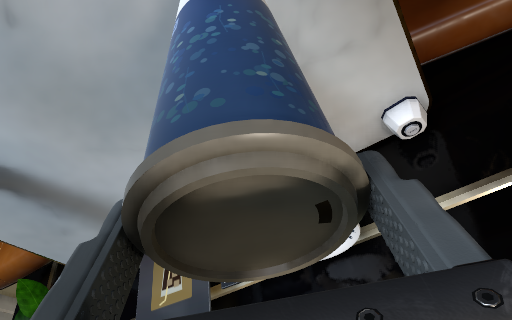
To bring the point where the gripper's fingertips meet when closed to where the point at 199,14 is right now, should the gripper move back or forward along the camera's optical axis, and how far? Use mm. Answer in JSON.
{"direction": "forward", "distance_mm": 22}

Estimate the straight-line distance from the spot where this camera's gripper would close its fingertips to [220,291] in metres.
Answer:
0.553

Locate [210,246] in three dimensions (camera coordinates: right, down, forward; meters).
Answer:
(-0.018, 0.034, 0.148)

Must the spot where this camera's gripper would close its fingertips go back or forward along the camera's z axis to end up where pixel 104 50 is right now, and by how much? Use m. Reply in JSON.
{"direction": "forward", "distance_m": 0.294}

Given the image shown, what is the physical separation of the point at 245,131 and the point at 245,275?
82mm

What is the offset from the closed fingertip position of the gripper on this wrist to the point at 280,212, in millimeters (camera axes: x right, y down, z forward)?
(12, 4, -28)

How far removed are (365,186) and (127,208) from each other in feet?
0.272

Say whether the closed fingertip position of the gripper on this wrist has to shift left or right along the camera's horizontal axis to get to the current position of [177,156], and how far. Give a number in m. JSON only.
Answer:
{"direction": "left", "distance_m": 0.020}

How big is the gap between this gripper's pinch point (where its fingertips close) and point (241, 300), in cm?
52.6

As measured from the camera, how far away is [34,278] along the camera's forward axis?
1.034 meters

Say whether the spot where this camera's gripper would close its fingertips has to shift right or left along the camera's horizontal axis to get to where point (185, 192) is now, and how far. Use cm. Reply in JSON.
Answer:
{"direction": "left", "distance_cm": 1.8}

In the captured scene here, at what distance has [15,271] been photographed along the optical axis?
917 mm

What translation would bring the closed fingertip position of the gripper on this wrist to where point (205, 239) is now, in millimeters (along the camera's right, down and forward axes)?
(-16, 15, -21)

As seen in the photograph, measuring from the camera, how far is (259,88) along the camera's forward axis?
5.28 inches

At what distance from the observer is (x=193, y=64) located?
153 mm

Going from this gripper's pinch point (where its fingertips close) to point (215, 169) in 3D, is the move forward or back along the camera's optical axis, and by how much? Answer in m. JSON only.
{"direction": "back", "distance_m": 0.053}

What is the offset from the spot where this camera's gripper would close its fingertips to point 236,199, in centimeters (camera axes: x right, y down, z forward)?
(-0.3, -0.2, -3.8)

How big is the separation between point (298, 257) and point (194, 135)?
80mm

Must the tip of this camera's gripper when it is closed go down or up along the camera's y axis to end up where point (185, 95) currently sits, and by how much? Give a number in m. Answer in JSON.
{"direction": "up", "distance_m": 0.039}

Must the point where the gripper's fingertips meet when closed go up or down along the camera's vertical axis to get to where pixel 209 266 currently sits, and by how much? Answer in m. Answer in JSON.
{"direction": "down", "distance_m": 0.030}
